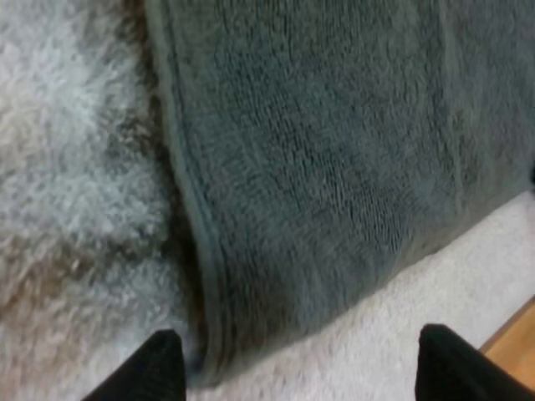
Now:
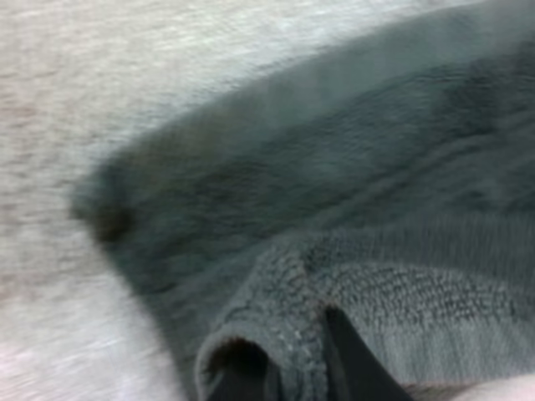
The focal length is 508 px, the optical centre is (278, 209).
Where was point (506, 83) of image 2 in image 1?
out of view
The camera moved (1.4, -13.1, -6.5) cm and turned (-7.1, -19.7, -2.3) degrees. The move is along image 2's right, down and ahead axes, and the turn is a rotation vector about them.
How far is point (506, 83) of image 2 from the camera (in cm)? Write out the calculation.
Match in image 1: out of view, so can't triangulate
Depth ≈ 13.6 cm
